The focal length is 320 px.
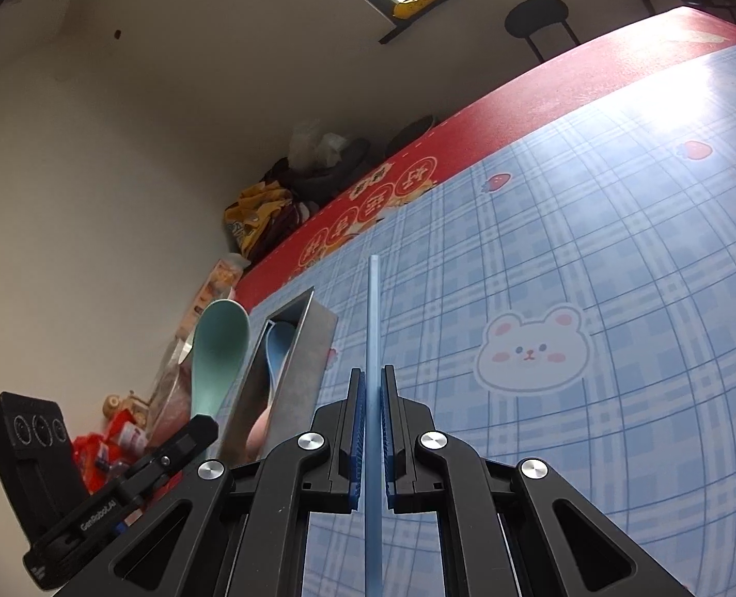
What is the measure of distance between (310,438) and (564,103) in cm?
36.3

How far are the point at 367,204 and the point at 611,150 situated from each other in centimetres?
34.3

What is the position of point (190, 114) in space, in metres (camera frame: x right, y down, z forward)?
(-0.782, -0.816, 1.078)

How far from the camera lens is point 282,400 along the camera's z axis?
231 millimetres

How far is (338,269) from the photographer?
38.9 cm

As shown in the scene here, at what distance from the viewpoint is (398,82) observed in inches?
37.83

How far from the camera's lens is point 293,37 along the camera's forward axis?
0.872m

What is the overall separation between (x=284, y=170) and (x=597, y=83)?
1.087 m

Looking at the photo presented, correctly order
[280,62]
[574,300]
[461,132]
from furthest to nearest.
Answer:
1. [280,62]
2. [461,132]
3. [574,300]

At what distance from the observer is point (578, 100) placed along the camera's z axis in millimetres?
223

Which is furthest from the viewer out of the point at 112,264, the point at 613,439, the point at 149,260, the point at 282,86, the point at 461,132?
the point at 282,86

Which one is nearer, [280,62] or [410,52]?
[410,52]

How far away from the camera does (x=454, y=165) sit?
33.0 cm

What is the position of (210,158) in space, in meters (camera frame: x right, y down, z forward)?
(-0.645, -0.577, 1.105)

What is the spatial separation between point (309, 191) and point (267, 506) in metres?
1.064

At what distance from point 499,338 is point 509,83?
0.414 meters

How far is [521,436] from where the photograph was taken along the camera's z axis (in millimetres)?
125

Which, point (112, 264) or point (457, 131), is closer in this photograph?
point (457, 131)

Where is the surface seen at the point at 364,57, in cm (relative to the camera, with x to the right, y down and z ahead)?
(-1.3, -86.7, 90.8)

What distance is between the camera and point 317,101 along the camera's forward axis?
1.064 meters

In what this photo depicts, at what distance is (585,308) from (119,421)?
2.667 feet

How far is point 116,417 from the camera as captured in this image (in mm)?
518

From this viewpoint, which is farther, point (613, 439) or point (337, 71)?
point (337, 71)
